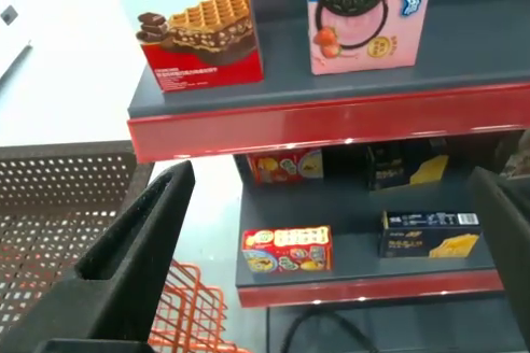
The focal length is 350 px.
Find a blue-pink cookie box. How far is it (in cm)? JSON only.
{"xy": [365, 30], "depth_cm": 27.7}
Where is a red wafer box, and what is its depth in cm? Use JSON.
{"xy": [197, 39], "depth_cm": 27.9}
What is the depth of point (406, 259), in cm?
67.4
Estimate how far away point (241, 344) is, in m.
1.056
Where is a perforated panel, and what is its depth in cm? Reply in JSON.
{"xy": [32, 214], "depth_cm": 43.0}
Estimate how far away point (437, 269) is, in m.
0.655
